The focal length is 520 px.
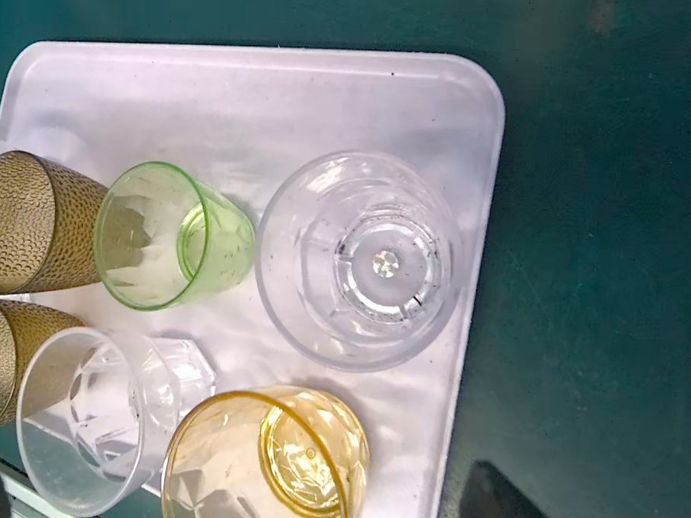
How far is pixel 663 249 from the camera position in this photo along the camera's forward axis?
0.274 metres

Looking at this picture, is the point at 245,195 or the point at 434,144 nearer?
the point at 434,144

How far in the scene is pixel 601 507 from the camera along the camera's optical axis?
27.5 cm

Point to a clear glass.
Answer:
(359, 260)

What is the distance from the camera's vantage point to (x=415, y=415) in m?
0.295

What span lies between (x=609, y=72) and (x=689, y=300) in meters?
0.105

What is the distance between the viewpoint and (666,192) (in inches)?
10.84

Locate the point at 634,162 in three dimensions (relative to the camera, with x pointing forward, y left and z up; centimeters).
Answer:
(27.9, -13.0, 4.5)

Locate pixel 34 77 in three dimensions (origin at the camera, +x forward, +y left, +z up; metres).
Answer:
(0.381, 0.262, 0.145)

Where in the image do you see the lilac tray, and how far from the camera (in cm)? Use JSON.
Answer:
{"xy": [240, 97], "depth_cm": 33.1}

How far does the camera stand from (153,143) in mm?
346

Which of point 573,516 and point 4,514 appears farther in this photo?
point 573,516

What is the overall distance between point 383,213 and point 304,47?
115 mm

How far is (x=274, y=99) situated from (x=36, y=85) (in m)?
0.224

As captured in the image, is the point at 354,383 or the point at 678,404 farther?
the point at 354,383

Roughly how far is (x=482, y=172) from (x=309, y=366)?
137 millimetres

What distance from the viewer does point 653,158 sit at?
0.277 m

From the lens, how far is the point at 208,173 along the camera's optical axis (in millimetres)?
334

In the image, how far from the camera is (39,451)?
256 millimetres
